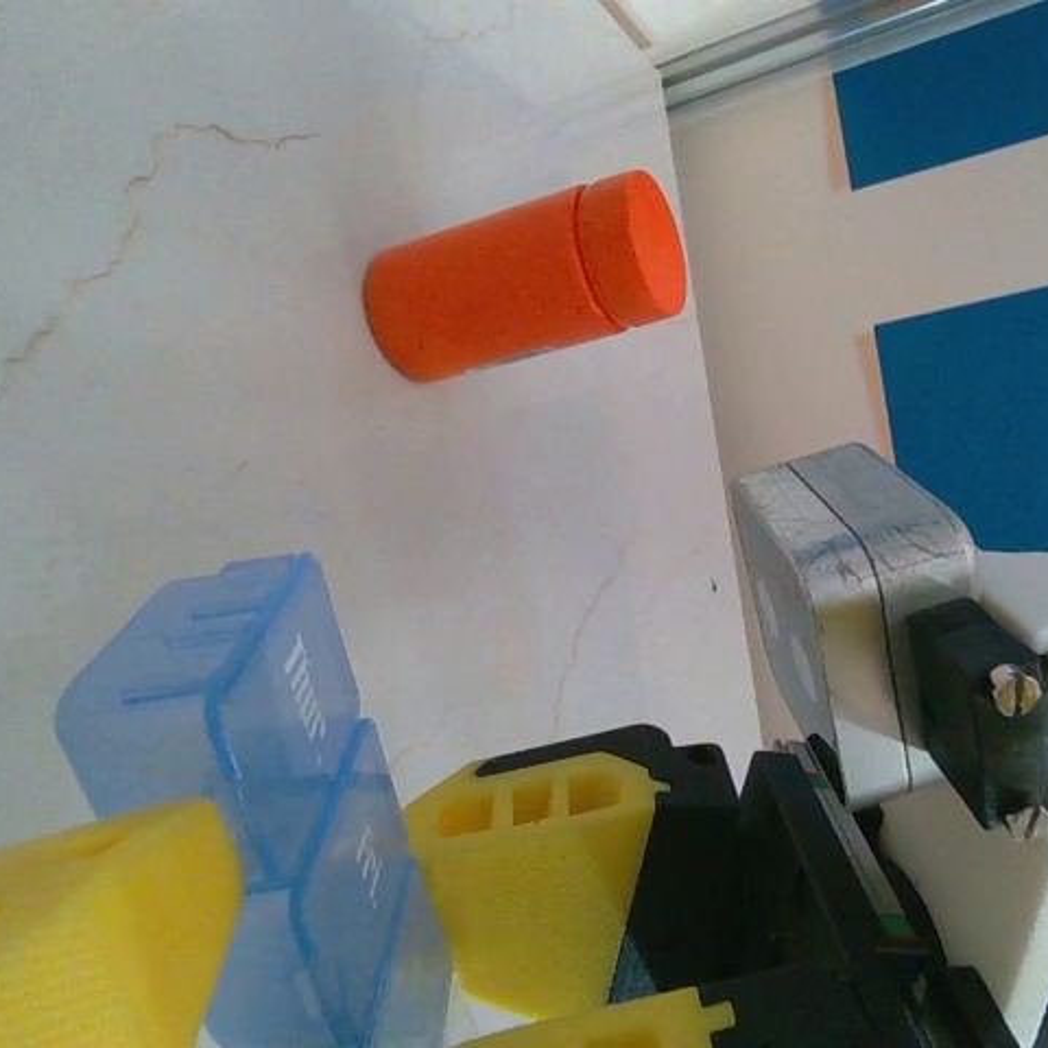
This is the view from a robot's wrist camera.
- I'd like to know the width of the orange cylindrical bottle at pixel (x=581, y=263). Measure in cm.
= 4.8
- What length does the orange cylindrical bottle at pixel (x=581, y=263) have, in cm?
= 11.6
